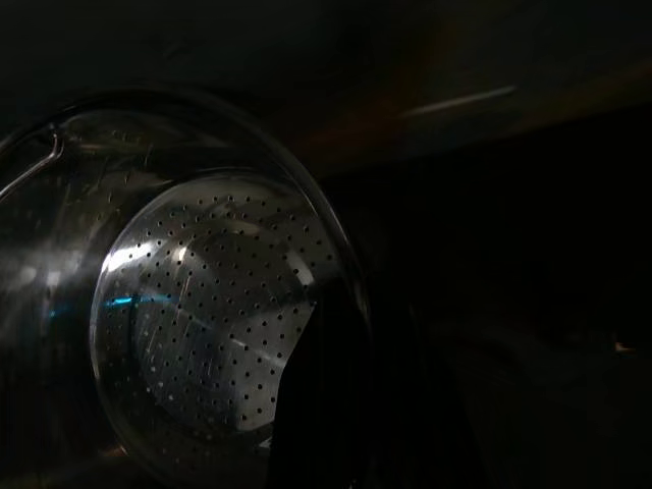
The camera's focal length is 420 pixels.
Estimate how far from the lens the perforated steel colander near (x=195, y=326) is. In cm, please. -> It's 17.9 cm away.
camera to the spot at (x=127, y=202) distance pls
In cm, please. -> It's about 18.1 cm away.
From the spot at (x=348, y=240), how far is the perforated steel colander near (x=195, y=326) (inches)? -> Roughly 4.4 in in a straight line.
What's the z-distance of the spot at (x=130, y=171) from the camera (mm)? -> Maybe 170 mm.
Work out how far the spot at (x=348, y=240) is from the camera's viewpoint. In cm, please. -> Maybe 9.3 cm.
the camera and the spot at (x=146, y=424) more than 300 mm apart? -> nope
